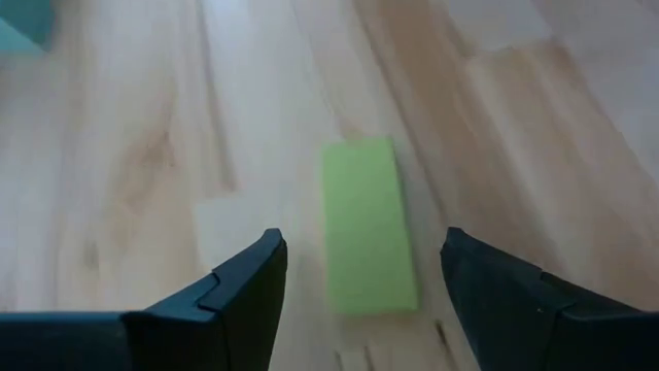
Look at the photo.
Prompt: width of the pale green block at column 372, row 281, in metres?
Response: The pale green block at column 372, row 281: about 0.03 metres.

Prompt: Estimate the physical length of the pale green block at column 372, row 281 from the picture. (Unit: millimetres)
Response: Somewhere around 69 millimetres.

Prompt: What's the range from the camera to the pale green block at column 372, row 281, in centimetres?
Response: About 12 centimetres from the camera.

